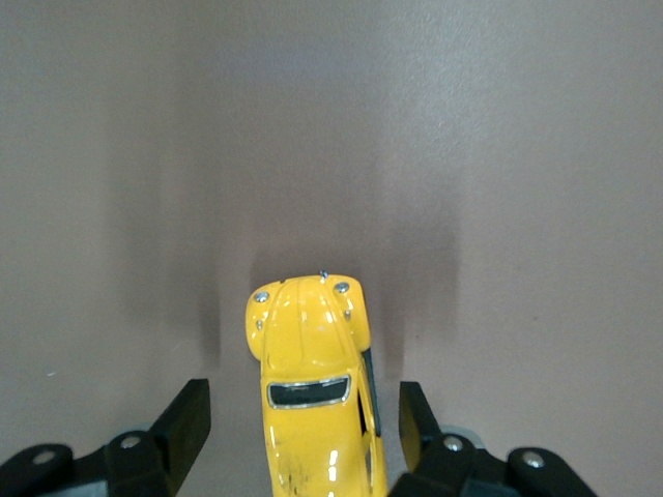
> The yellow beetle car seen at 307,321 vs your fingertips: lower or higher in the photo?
higher
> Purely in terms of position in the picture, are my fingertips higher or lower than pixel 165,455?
higher
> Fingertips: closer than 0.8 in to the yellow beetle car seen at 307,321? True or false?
false
